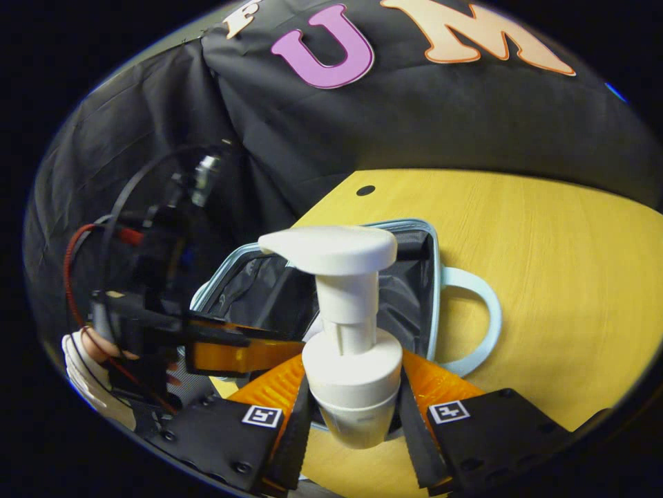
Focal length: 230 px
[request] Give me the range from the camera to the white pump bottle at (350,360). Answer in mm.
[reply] 82
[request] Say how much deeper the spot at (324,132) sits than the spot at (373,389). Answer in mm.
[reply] 550
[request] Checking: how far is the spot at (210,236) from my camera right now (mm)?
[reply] 866
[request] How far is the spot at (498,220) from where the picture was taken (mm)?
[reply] 336
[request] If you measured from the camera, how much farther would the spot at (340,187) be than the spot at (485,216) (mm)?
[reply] 348
